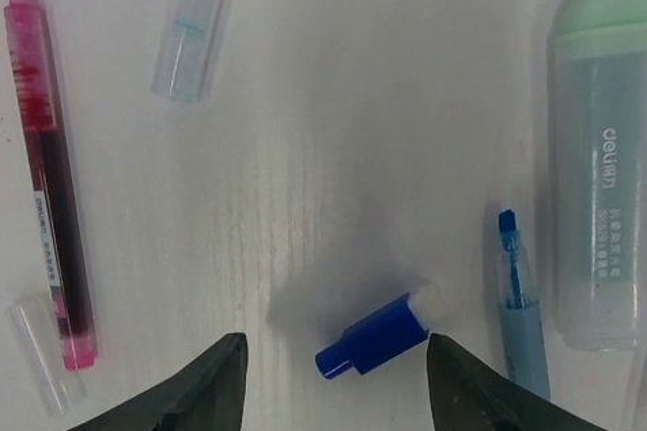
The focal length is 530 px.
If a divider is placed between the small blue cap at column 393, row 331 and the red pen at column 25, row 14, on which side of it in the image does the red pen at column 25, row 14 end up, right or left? Left.
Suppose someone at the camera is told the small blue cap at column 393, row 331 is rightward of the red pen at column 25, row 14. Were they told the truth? Yes.
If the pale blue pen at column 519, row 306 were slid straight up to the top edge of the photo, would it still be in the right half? Yes.
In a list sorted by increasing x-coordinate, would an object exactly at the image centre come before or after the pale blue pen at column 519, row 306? Before.
